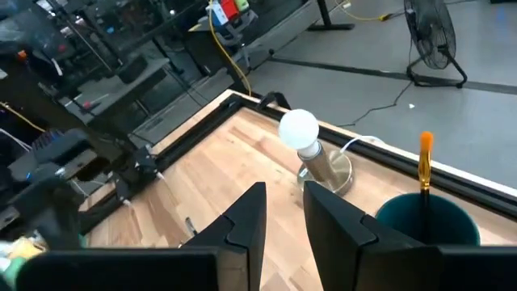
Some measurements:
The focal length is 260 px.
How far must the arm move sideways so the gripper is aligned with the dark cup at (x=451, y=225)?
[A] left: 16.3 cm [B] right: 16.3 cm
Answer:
B
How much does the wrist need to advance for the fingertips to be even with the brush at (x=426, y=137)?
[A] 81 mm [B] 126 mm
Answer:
B
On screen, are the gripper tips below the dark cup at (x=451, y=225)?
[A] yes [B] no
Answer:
B
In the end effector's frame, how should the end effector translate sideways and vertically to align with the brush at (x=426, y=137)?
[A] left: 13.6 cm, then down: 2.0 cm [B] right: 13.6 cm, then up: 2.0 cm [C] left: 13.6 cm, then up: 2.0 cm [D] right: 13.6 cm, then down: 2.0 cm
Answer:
D
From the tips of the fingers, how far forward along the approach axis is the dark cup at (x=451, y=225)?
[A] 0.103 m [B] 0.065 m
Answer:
A
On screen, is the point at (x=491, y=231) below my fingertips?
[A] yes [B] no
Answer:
A
